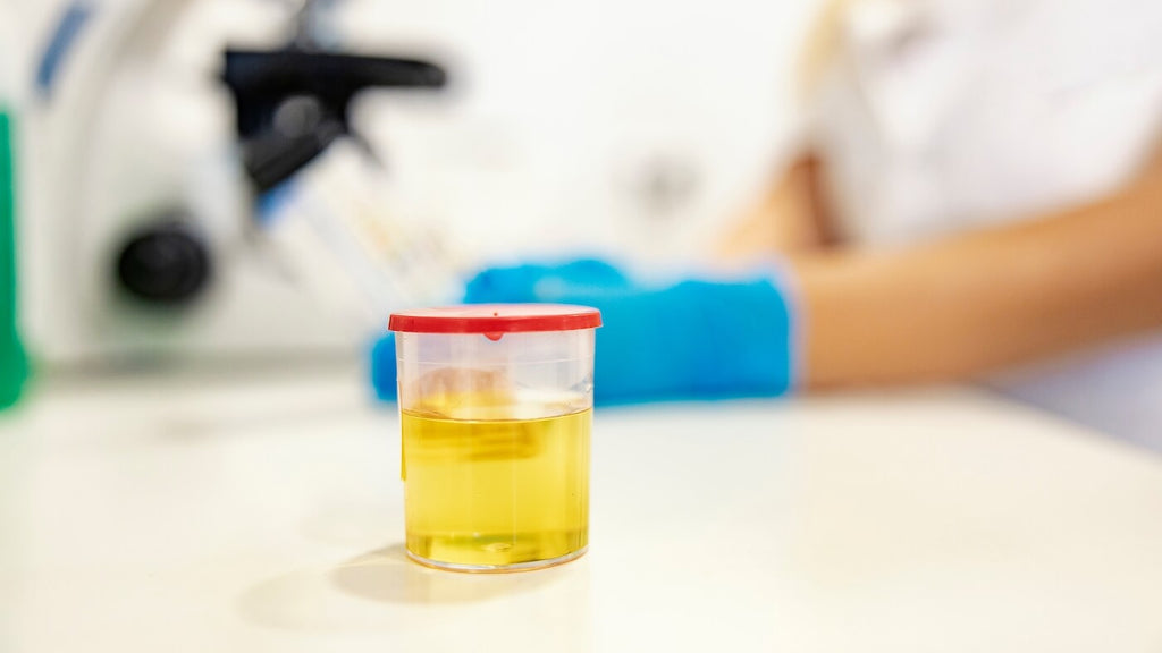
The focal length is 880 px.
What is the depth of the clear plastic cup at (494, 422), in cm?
30.6
